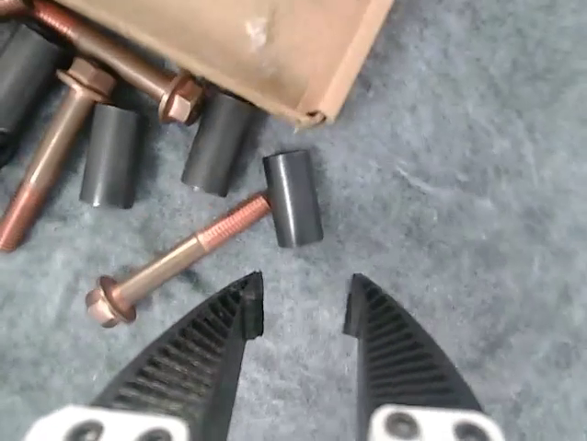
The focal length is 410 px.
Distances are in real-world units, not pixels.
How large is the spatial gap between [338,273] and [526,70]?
0.110 metres

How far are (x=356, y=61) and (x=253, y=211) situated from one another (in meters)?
0.063

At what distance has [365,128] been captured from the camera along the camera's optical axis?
161 millimetres

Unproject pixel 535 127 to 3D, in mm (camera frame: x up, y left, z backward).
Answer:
(37, -97, -164)

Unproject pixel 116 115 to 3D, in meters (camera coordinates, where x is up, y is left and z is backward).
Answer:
(0.036, 0.061, -0.145)

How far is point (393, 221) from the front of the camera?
0.544ft

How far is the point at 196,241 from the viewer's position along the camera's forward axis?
0.151 m

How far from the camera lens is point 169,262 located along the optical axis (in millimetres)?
151

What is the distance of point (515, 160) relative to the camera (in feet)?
0.542

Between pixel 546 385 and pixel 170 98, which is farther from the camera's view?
pixel 546 385

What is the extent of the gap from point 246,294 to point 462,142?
0.352ft

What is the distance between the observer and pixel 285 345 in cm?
16.8

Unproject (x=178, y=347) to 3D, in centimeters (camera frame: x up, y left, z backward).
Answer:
(-2.8, 2.6, -9.4)

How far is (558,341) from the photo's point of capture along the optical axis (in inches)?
6.83

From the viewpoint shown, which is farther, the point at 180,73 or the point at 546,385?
the point at 546,385

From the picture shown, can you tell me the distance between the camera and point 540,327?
0.173 meters

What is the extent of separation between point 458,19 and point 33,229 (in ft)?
0.589

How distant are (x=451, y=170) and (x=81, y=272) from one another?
0.149 m

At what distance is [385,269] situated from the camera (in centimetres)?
16.8

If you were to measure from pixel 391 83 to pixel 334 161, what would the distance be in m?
0.037

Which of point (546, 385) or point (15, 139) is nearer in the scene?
point (15, 139)
